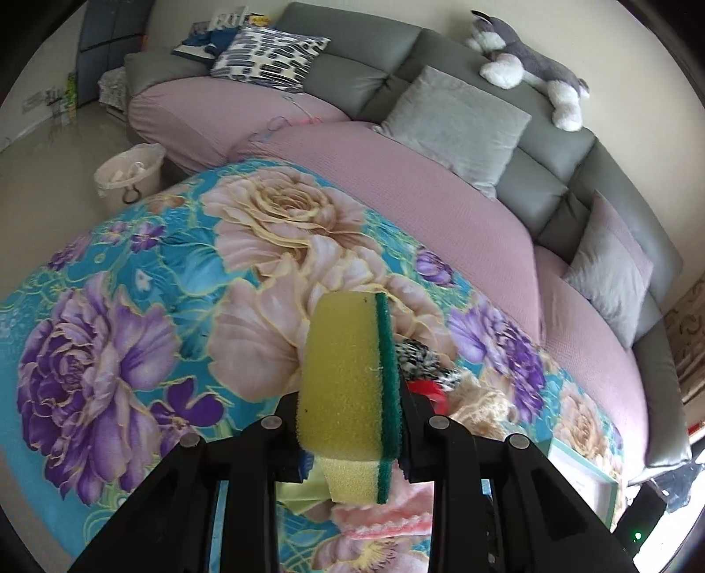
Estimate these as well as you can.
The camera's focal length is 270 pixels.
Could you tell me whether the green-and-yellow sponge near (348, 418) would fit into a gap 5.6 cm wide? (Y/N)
Y

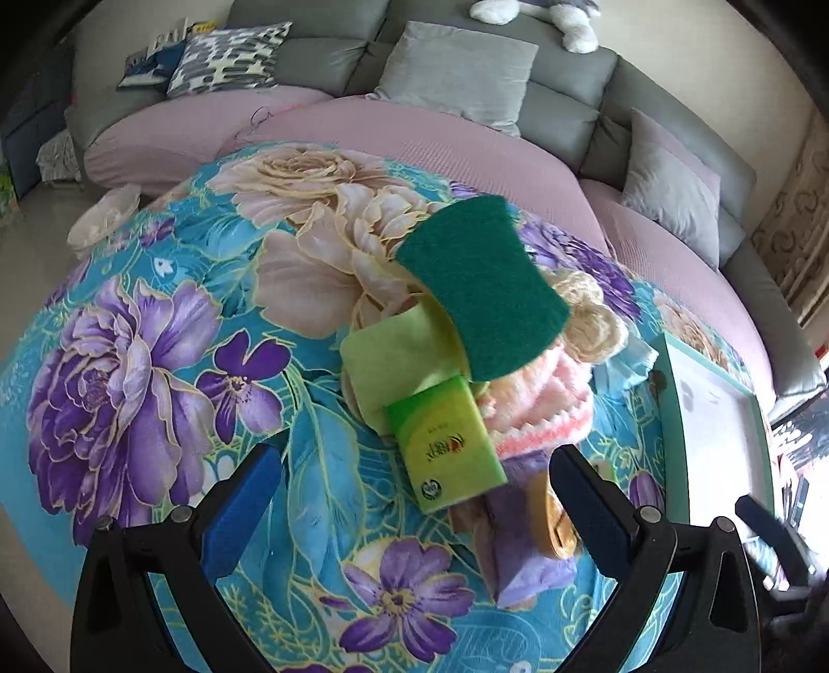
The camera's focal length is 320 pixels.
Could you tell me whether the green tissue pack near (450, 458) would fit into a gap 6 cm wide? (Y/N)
Y

